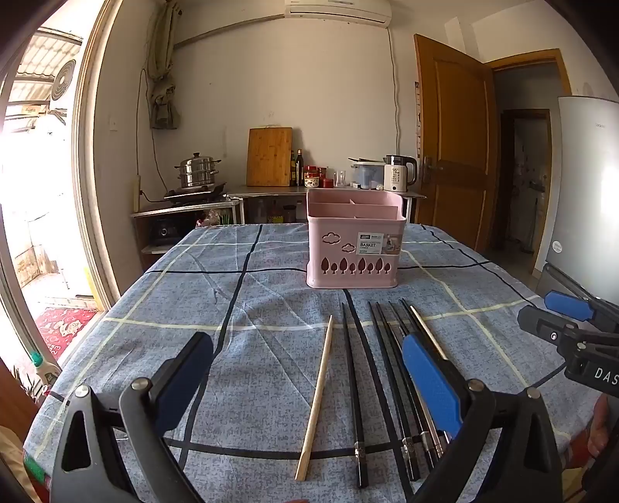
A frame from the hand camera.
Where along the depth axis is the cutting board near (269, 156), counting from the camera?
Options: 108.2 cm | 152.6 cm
152.6 cm
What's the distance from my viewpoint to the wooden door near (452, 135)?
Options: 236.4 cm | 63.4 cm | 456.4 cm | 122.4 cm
122.4 cm
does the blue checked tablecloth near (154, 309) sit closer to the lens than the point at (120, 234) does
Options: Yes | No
Yes
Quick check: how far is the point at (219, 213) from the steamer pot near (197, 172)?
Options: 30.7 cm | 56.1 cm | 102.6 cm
30.7 cm
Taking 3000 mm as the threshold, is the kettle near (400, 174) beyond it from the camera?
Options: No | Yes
No
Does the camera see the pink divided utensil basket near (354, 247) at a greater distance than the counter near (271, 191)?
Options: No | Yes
No
